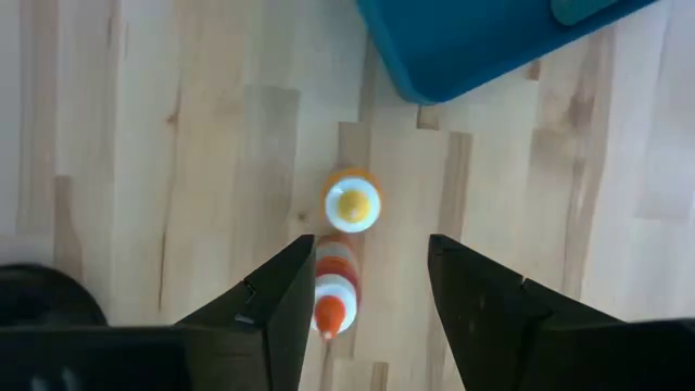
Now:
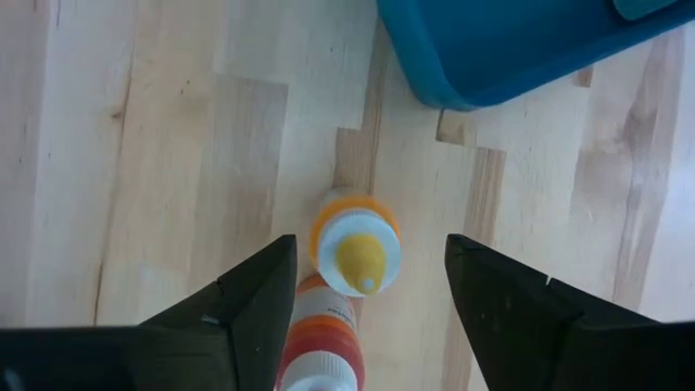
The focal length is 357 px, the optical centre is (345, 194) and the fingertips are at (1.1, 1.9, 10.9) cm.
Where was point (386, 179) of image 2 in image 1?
[379, 160]
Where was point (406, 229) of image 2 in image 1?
[396, 198]
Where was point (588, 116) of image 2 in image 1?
[538, 103]
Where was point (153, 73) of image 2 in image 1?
[197, 85]
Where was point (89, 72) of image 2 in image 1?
[150, 88]
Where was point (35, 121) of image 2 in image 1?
[112, 127]
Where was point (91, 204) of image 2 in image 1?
[155, 189]
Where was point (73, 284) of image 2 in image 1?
[144, 246]
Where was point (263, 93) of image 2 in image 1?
[280, 98]
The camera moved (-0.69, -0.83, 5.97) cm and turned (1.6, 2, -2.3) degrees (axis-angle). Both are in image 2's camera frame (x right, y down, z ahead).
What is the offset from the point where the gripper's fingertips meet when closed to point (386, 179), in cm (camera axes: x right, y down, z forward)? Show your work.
In image 1: (379, 160)
Lens distortion: small
With the camera's turn undone = (379, 160) rotated by (-1.6, -2, 2.3) degrees = (368, 171)
Shift in x = 368 - 386 = -18 px
Pixels from centre = 368 - 345 = 23 px
Depth = (focal length × move right - pixels from centre × move ahead) / shift = (357 × (-0.69) - 23 × 5.97) / (-18) = (-246.33 - 137.31) / (-18) = -383.64 / (-18) = 21.3 cm
Right of the camera = (x - centre x) × depth / focal length = (386 - 345) × 21.3 / 357 = 2.4 cm
Down from the camera = (y - centre y) × depth / focal length = (179 - 194) × 21.3 / 357 = -0.9 cm
Offset = (right, down, depth) - fingertips = (2.4, -0.9, 21.3) - (1.1, 1.9, 10.9) = (1.3, -2.8, 10.4) cm
Between the fingers? no
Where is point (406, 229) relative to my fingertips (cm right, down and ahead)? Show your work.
In image 1: (396, 198)
Lens distortion: small
With the camera's turn undone = (396, 198) rotated by (-1.6, -2, 2.3) degrees = (383, 210)
Shift in x = 383 - 406 = -23 px
Pixels from centre = 383 - 345 = 38 px
Depth = (focal length × move right - pixels from centre × move ahead) / shift = (357 × (-0.69) - 38 × 5.97) / (-23) = (-246.33 - 226.86) / (-23) = -473.19 / (-23) = 20.6 cm
Right of the camera = (x - centre x) × depth / focal length = (406 - 345) × 20.6 / 357 = 3.5 cm
Down from the camera = (y - centre y) × depth / focal length = (229 - 194) × 20.6 / 357 = 2.0 cm
Offset = (right, down, depth) - fingertips = (3.5, 2.0, 20.6) - (1.1, 1.9, 10.9) = (2.4, 0.1, 9.7) cm
Between the fingers? no
